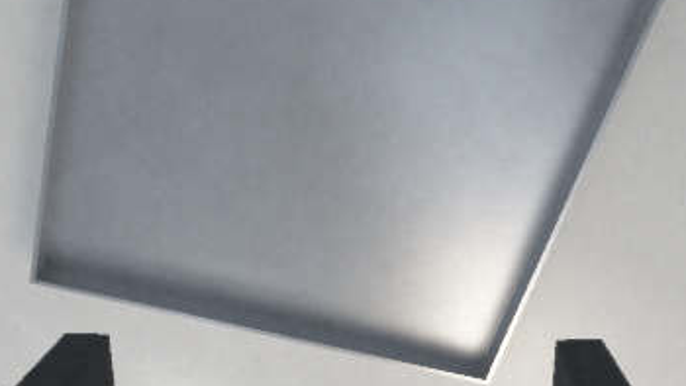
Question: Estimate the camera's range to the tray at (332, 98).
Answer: 440 mm

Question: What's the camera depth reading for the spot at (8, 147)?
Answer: 459 mm

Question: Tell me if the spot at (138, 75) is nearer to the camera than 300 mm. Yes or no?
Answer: no

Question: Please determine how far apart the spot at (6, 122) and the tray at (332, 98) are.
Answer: 169 mm

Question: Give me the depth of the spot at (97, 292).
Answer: 481 mm

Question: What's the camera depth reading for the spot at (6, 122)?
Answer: 453 mm

